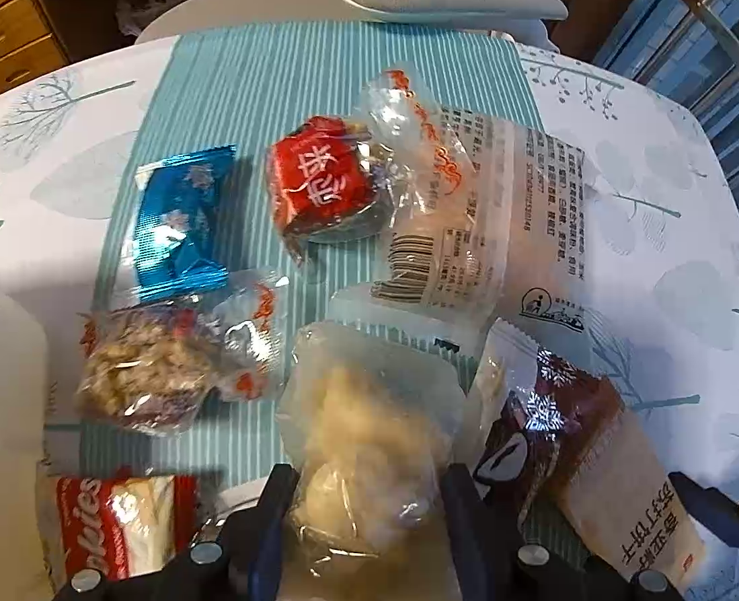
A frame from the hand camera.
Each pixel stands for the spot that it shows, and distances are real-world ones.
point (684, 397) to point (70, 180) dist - 36 cm
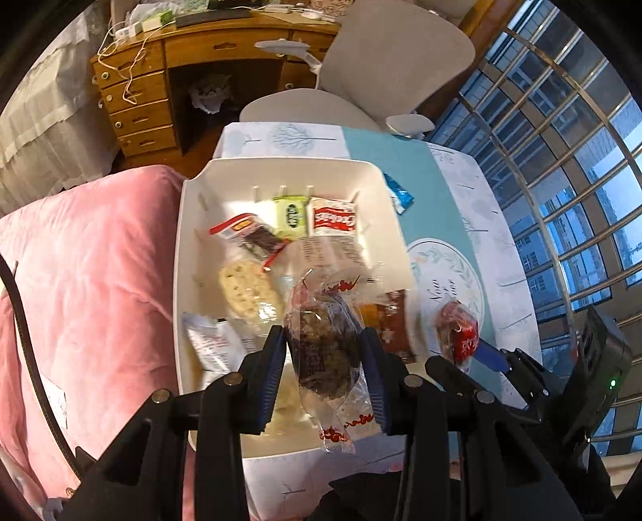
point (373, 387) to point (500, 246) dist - 56 cm
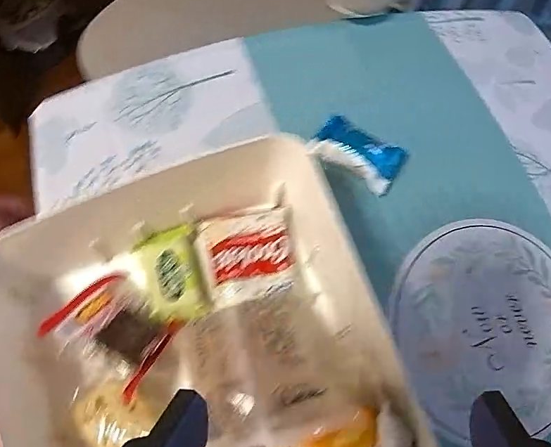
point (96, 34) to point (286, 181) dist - 62 cm
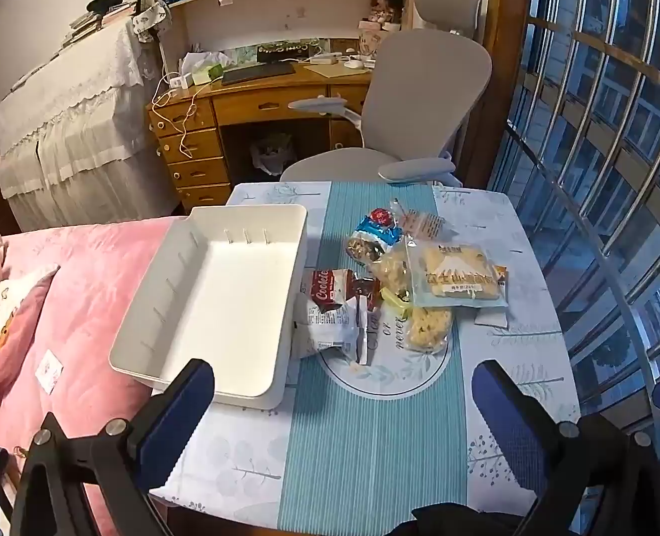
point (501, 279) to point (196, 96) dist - 129 cm
